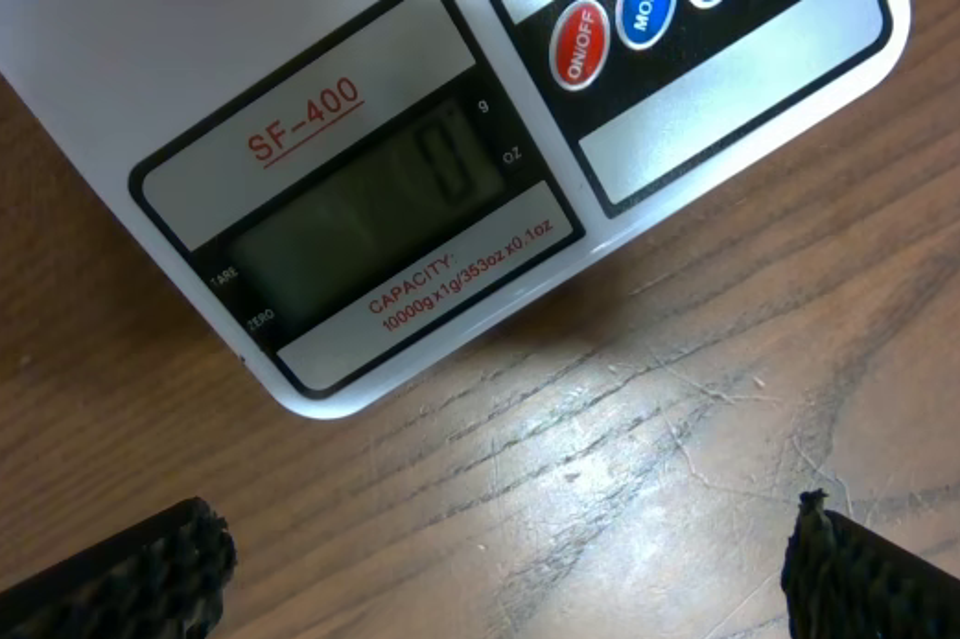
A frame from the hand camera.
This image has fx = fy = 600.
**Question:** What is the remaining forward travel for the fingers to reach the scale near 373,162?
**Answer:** Roughly 4.5 centimetres.

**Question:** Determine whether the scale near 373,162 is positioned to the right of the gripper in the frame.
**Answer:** No.

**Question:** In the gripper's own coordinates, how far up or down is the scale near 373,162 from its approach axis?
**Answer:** Up: 5.1 centimetres.

